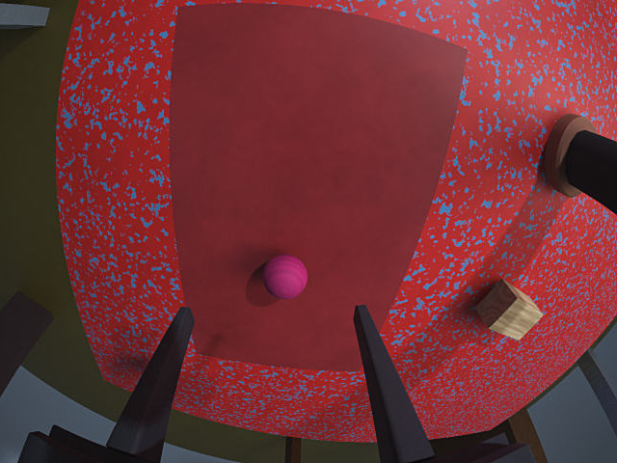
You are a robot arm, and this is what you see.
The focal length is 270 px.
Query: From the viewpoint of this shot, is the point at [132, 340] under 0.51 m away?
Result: yep
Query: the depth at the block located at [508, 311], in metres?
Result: It's roughly 0.246 m from the lens.
